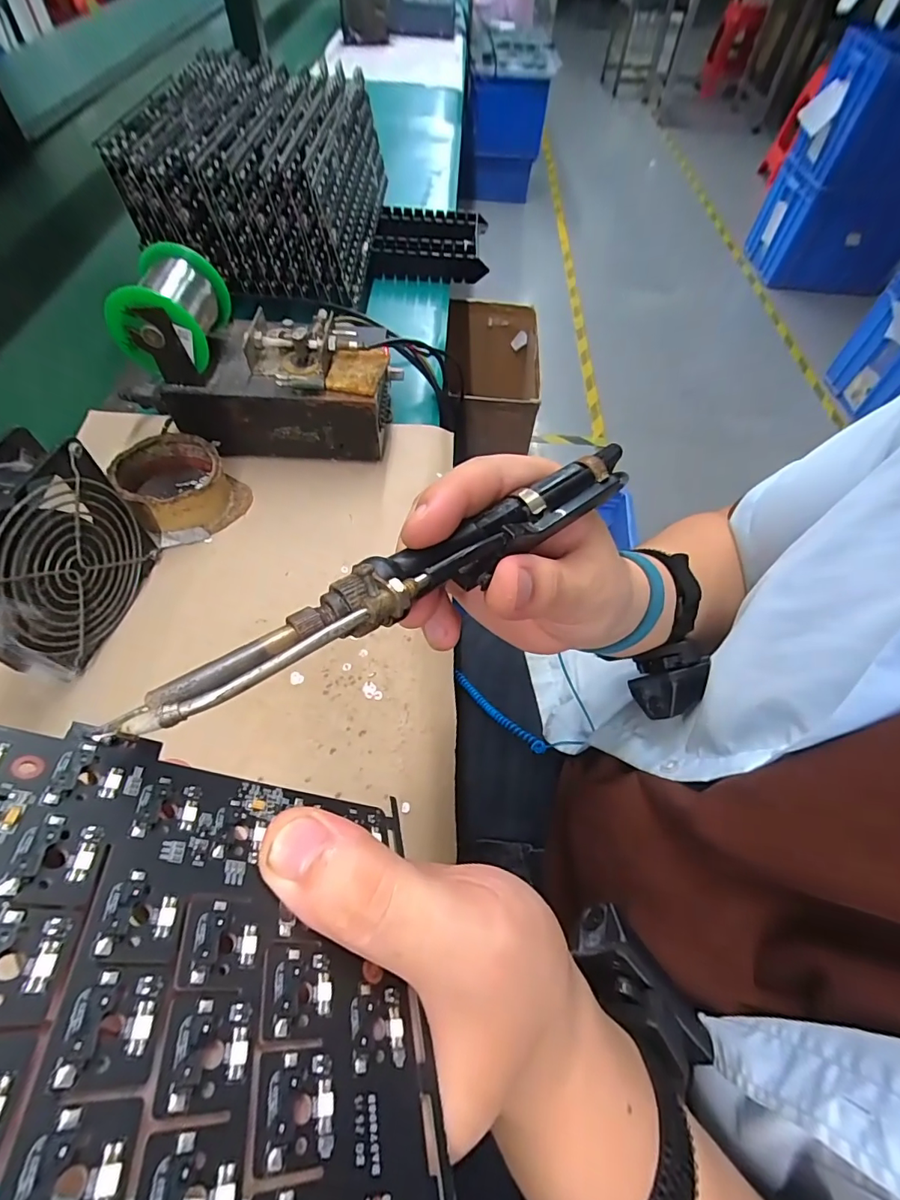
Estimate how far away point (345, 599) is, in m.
0.155
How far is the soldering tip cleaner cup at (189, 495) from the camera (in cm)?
41.1
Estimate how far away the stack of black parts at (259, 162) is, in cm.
60.9
